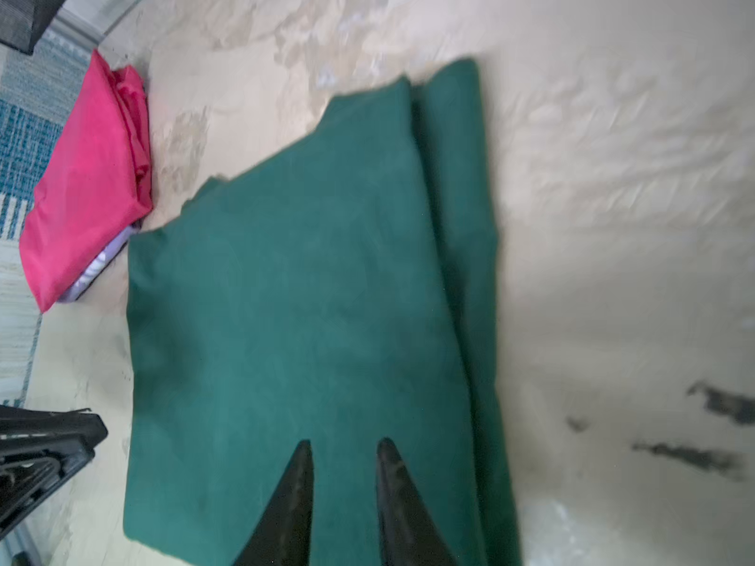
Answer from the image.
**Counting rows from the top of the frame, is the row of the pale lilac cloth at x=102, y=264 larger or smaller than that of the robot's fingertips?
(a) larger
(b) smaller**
(b) smaller

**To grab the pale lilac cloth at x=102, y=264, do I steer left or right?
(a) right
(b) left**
(b) left

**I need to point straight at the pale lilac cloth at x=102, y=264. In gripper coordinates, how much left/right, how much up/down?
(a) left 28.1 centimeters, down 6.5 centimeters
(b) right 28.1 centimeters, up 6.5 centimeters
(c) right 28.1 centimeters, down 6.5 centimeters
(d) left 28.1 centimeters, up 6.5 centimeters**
(a) left 28.1 centimeters, down 6.5 centimeters

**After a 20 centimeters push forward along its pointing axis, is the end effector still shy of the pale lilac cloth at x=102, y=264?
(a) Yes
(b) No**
(a) Yes

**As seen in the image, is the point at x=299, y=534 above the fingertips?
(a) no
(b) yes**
(a) no

